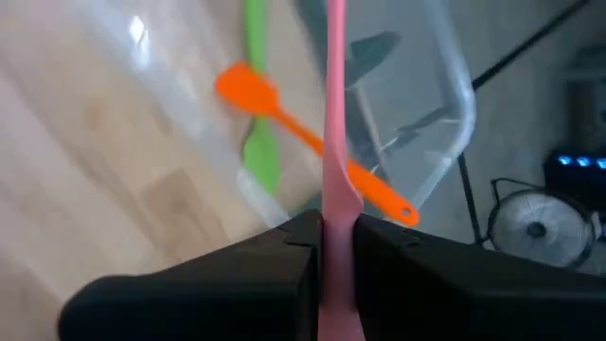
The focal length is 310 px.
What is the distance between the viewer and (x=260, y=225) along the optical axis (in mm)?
326

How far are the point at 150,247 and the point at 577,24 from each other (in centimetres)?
369.3

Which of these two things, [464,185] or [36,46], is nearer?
[36,46]

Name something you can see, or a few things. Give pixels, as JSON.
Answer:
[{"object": "pink spatula", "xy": [333, 113]}]

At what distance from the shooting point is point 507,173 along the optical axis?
90.93 inches

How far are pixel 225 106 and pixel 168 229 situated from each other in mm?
125

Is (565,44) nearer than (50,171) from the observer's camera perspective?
No

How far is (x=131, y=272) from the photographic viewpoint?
26.4 cm

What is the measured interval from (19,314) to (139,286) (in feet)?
0.93

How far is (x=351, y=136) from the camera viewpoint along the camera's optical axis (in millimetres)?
376

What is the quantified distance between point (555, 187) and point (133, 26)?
3320mm

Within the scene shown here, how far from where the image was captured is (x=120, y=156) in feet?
0.82

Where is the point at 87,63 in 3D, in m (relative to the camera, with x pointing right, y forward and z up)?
(-0.162, 0.229, 0.081)

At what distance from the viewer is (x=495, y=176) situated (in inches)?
87.35

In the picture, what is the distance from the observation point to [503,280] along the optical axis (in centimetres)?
4.6

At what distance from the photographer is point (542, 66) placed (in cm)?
240.2

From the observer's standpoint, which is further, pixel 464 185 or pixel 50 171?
pixel 464 185

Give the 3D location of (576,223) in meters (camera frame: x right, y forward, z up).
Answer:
(1.675, 1.864, -0.312)
